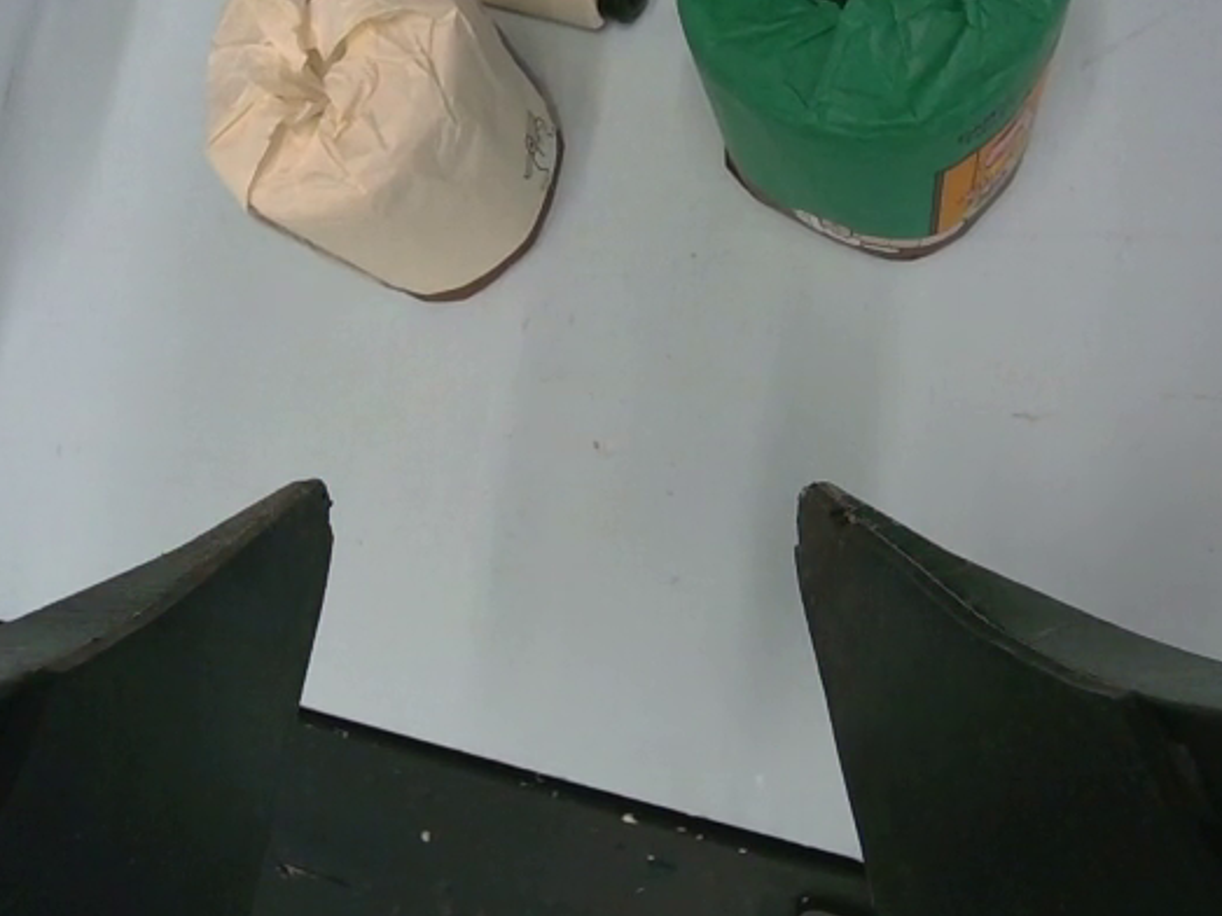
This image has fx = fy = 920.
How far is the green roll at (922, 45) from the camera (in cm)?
25.3
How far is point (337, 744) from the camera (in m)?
0.398
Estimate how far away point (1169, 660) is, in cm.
7.9
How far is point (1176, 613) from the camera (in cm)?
29.5
